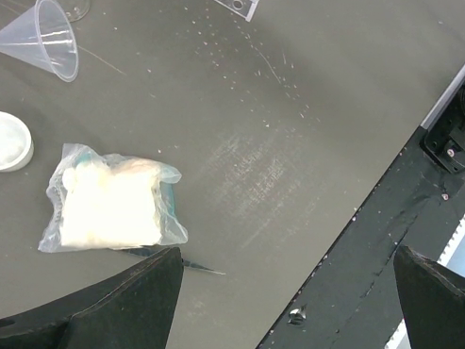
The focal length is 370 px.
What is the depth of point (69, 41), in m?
0.316
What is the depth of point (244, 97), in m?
0.378
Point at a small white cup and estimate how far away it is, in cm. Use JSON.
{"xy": [6, 146], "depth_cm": 27.6}
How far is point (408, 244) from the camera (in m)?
0.420
